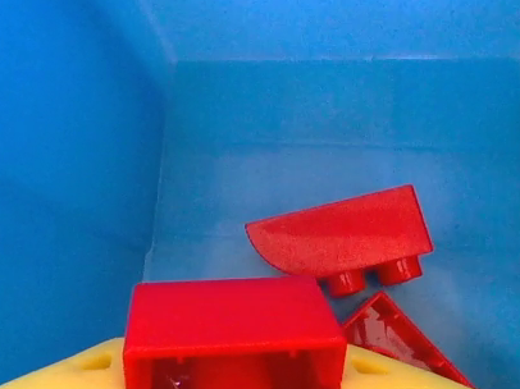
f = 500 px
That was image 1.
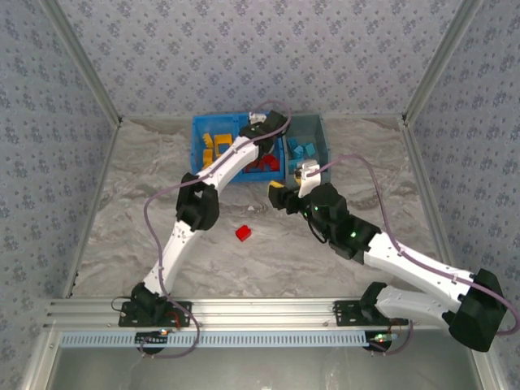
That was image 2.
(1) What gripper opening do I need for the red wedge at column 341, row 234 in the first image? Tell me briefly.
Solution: Probably around 25 mm.
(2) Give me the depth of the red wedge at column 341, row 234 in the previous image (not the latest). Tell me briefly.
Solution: Around 135 mm.
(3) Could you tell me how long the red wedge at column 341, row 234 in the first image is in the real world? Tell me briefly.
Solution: Probably 42 mm.
